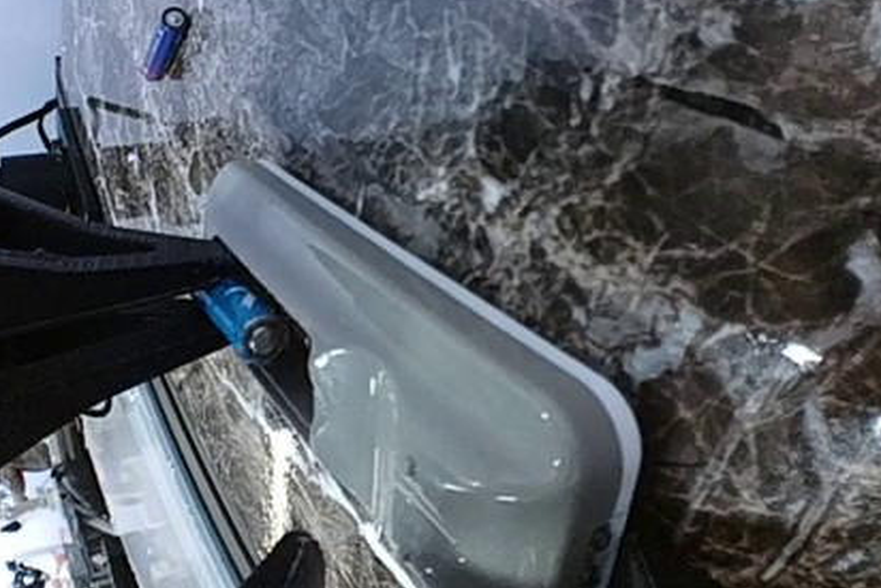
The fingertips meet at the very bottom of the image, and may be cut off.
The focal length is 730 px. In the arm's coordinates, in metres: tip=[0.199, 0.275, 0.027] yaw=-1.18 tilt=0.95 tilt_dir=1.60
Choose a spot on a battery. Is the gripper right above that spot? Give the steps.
Battery: pixel (174, 24)
Where the gripper would land: (472, 567)
Offset right in the image: about -0.189 m
Offset up in the image: about 0.090 m
Image right, in the arm's axes = (cos(yaw), sin(yaw)) = (cos(-1.18), sin(-1.18)) = (0.381, -0.925)
Image up, in the arm's axes = (-sin(yaw), cos(yaw)) = (0.925, 0.381)
Move = offset right * image right + offset up * image up = -0.189 * (0.381, -0.925) + 0.090 * (0.925, 0.381) = (0.011, 0.209) m
New position = tip + move = (0.199, 0.275) + (0.011, 0.209) = (0.210, 0.484) m
Length of the move = sqrt(0.011^2 + 0.209^2) = 0.209 m
Lined up (within 0.02 m)? 0.209 >= 0.02, so no
